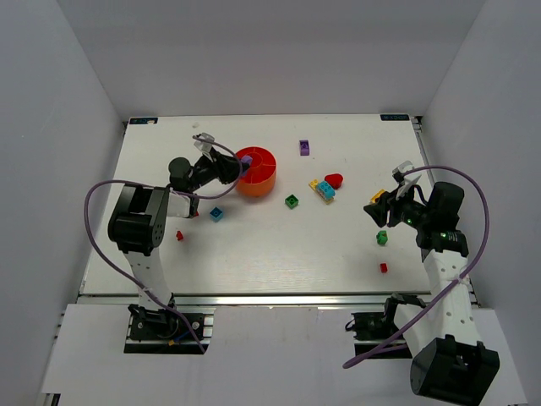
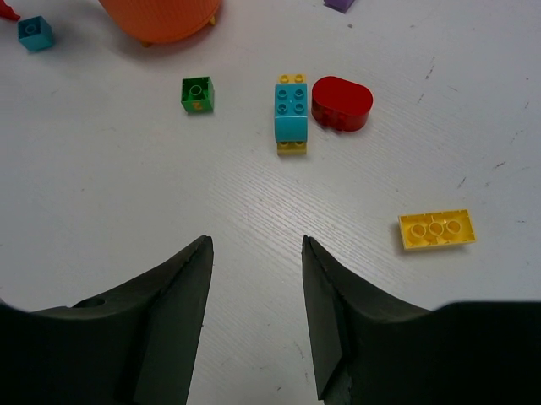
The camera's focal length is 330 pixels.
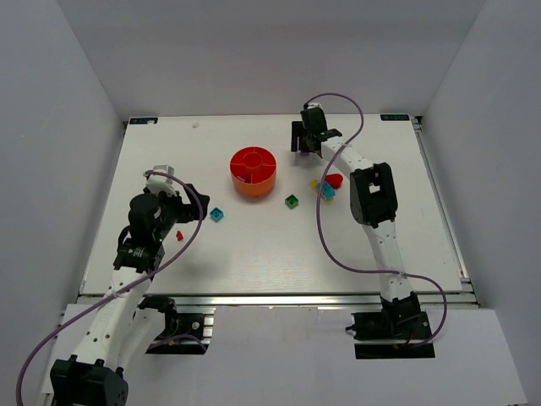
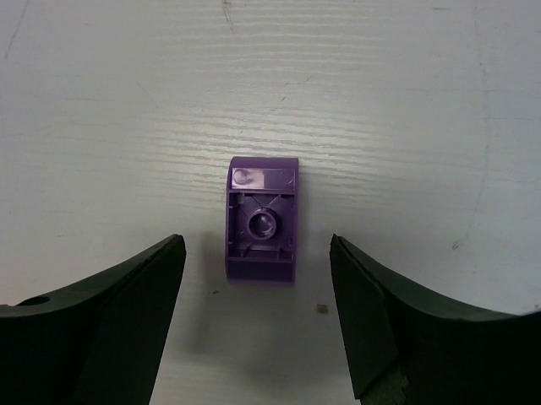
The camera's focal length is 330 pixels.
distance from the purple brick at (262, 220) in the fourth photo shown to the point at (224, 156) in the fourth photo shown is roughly 4.3 cm
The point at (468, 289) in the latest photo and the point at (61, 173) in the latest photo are 21.6 cm apart.
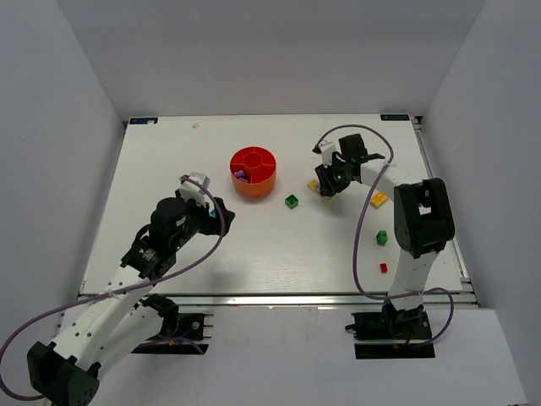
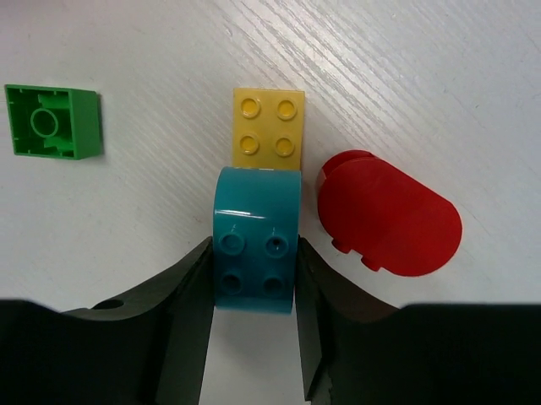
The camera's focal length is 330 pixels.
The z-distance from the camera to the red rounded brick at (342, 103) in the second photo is 33.5 cm.
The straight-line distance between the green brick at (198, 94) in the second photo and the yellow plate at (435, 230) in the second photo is 28.2 cm.
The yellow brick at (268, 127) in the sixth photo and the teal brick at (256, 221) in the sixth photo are 5.3 cm apart.
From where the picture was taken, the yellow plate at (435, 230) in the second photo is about 30.8 cm away.
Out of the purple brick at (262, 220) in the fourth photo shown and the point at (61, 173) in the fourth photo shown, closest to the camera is the purple brick at (262, 220) in the fourth photo shown.
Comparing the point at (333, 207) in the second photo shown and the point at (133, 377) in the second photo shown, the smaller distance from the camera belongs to the point at (133, 377) in the second photo shown.
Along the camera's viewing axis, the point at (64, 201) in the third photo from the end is 17.3 cm out.
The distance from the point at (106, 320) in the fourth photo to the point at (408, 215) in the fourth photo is 13.8 cm.
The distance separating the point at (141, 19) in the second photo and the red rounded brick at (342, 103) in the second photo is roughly 24.0 cm.
